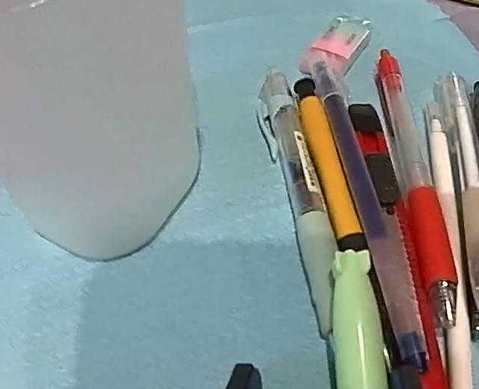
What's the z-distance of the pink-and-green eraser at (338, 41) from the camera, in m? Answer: ~0.210 m.
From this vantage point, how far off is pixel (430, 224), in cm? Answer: ~13.9 cm.
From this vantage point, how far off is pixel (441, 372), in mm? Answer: ~116 mm.
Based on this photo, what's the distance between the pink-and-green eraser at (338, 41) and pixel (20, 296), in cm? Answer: ~17.6 cm.
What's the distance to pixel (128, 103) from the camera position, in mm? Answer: ~115 mm.
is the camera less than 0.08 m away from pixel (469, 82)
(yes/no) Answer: No.
